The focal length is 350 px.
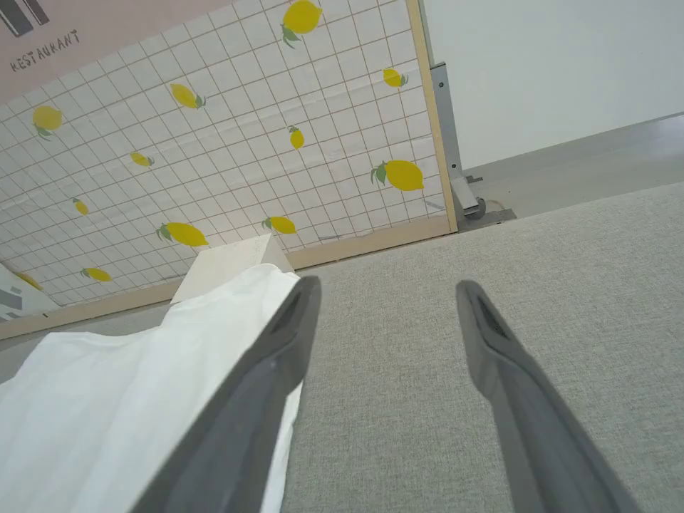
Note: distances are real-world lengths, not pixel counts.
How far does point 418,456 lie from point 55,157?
1017 mm

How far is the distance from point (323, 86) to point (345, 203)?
0.272 meters

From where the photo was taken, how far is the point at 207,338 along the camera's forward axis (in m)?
0.347

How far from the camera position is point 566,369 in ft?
0.697

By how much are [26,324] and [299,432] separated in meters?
1.488

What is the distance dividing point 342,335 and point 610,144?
3.382ft

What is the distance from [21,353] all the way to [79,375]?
0.797ft

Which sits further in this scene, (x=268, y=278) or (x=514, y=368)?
(x=268, y=278)

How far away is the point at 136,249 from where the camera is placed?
1015mm

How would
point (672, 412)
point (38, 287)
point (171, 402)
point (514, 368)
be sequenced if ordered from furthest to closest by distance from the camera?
point (38, 287)
point (171, 402)
point (672, 412)
point (514, 368)

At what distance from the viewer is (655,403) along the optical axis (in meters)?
0.180

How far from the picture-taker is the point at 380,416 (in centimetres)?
23.0

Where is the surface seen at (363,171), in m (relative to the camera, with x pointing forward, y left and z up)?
(0.806, -0.052, 0.197)

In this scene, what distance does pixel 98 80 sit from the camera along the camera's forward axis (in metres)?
0.727

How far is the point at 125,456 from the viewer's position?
0.275 m

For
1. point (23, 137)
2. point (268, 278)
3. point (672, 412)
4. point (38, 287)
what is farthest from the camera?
point (38, 287)

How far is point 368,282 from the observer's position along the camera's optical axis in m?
0.345

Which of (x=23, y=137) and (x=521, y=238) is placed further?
(x=23, y=137)

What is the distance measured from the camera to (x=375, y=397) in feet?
0.792

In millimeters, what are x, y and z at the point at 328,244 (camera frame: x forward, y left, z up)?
(954, 35, 34)

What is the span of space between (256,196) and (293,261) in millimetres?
220

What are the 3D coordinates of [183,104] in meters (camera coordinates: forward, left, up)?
(0.747, 0.326, 0.315)
